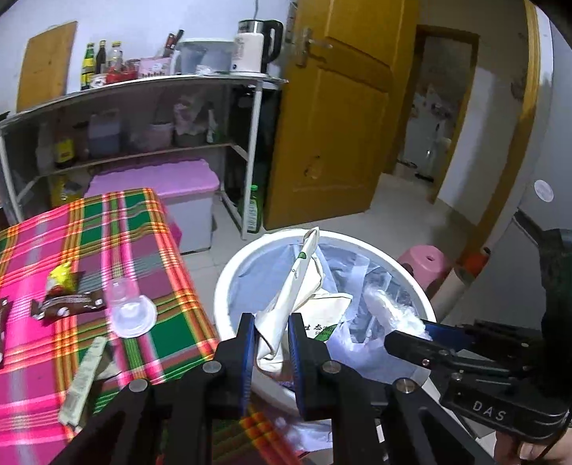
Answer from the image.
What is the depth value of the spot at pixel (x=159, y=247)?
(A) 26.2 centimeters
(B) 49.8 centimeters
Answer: (A)
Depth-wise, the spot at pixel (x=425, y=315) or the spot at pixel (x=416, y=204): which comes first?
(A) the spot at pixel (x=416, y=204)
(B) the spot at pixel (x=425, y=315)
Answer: (B)
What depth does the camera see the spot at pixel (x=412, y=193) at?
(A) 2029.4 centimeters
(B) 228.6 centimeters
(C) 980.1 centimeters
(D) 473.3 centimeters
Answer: (B)
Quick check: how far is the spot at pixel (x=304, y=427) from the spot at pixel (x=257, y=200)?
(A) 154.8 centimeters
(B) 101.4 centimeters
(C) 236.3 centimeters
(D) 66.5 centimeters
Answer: (B)
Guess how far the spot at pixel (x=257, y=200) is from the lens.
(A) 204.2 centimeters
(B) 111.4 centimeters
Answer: (B)
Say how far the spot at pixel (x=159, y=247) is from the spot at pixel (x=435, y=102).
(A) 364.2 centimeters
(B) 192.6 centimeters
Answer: (A)
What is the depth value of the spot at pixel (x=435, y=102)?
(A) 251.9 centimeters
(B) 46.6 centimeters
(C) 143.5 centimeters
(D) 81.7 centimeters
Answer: (A)
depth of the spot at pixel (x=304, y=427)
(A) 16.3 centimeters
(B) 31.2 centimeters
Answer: (A)
